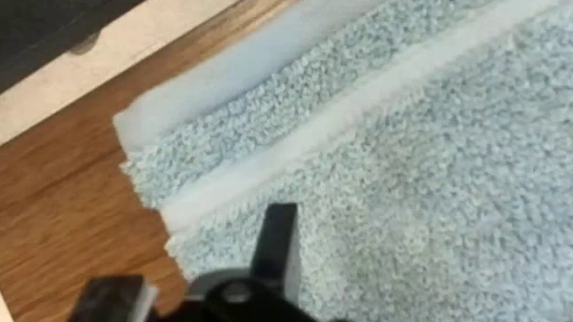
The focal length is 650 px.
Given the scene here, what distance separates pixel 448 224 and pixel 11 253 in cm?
15.3

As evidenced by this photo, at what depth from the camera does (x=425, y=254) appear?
0.627 ft

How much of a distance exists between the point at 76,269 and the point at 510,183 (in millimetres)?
148

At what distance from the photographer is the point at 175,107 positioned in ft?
0.72

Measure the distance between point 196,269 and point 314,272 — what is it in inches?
1.59

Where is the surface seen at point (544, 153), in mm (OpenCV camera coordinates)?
(73, -2, 177)

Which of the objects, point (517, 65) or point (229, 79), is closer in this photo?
point (517, 65)

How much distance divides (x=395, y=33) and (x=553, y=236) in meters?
0.07

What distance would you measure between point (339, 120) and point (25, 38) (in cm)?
11.1

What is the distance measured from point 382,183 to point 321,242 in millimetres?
27

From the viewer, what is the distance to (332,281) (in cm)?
20.2

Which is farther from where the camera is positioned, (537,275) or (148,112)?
(148,112)

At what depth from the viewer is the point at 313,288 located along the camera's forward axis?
204 millimetres

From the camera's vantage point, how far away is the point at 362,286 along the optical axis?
0.651ft

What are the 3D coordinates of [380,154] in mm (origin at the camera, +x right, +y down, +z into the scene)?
(28, -2, 194)

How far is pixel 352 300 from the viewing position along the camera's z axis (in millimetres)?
200

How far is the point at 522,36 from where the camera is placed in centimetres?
17.7

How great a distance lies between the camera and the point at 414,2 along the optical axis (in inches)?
7.42

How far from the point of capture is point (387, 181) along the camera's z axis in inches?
7.63

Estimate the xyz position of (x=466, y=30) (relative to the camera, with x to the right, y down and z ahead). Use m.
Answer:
(0.052, -0.038, 0.183)
